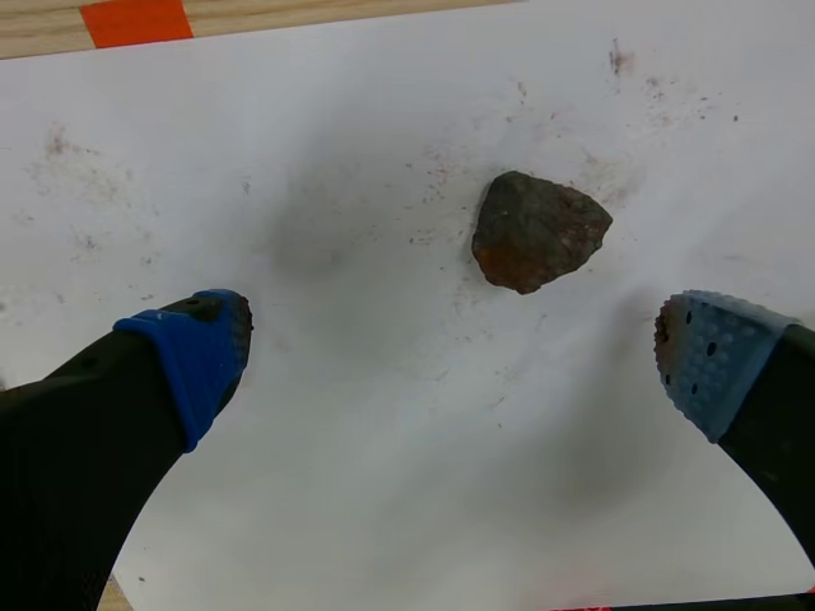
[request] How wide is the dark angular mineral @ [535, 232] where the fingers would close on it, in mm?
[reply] ~26 mm
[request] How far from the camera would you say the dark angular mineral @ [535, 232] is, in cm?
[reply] ~10.3 cm
